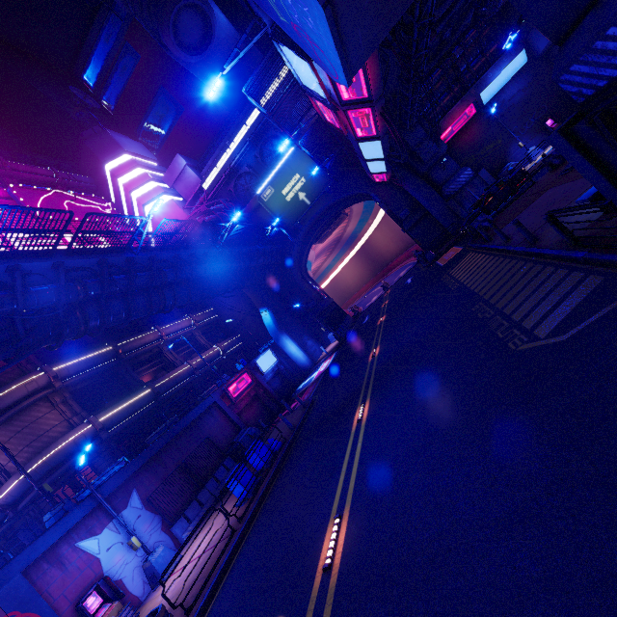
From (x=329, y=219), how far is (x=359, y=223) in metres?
15.3

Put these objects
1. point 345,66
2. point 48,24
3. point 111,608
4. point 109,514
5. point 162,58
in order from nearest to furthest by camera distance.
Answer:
point 345,66 < point 111,608 < point 109,514 < point 162,58 < point 48,24

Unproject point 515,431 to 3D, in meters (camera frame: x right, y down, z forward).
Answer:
(3.42, 2.04, 5.11)

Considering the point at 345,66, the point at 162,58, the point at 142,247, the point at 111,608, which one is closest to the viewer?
the point at 345,66

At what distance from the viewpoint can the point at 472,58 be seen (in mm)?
27484

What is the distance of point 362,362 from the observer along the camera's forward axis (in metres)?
17.4

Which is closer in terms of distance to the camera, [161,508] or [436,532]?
[436,532]

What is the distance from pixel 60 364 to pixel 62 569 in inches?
552

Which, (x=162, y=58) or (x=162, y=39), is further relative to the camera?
(x=162, y=58)

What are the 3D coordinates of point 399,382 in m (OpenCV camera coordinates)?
(3.18, 2.57, 10.77)

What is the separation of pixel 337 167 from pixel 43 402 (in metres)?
30.0

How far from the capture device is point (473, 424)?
6027mm

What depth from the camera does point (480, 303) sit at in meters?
10.9

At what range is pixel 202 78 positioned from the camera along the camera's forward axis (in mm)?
40969

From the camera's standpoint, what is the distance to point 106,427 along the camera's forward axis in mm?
20891

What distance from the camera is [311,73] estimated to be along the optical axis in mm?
11023

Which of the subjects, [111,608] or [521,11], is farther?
[111,608]

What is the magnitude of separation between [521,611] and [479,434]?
282 cm

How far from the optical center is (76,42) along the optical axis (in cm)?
5459

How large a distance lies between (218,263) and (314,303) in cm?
1553

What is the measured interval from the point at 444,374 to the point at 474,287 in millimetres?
5789

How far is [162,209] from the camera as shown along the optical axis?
129 ft

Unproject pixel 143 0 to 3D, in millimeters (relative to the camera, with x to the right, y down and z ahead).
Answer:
(-16388, -30530, 30578)
